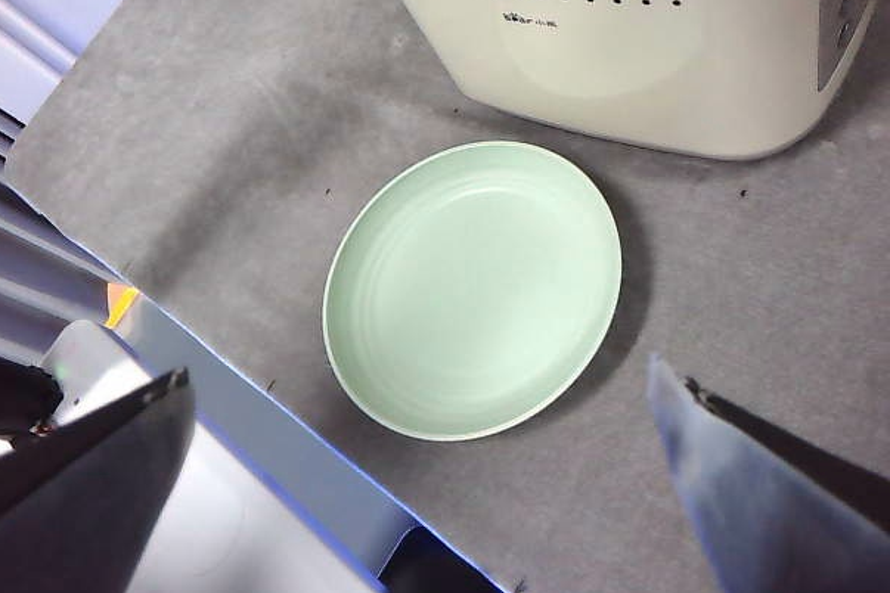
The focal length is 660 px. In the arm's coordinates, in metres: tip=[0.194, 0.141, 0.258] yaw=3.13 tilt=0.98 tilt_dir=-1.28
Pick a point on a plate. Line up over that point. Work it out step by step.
Plate: at (474, 286)
Going straight down, the gripper lands at: (624, 554)
Gap right in the image ≈ -0.070 m
Gap up in the image ≈ 0.159 m
Image right, in the arm's axes = (cos(yaw), sin(yaw)) = (cos(3.13), sin(3.13)) = (-1.000, 0.012)
Image up, in the arm's axes = (-sin(yaw), cos(yaw)) = (-0.012, -1.000)
Move = gap right × image right + gap up × image up = -0.070 × (-1.000, 0.012) + 0.159 × (-0.012, -1.000) = (0.068, -0.160) m
New position = tip + move = (0.194, 0.141) + (0.068, -0.160) = (0.262, -0.019) m
Length of the move = √(0.068² + (-0.160)²) = 0.174 m
Lined up to begin with (within 0.02 m)? 0.174 ≥ 0.02, so no
